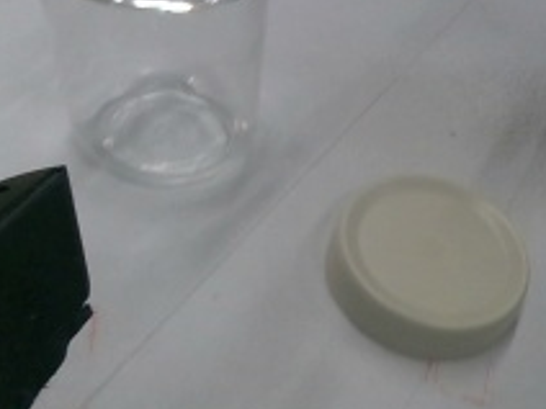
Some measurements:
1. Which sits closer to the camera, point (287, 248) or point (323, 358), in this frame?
point (323, 358)
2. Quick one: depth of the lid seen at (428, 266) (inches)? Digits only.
8.5
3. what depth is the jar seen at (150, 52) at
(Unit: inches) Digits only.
8.3
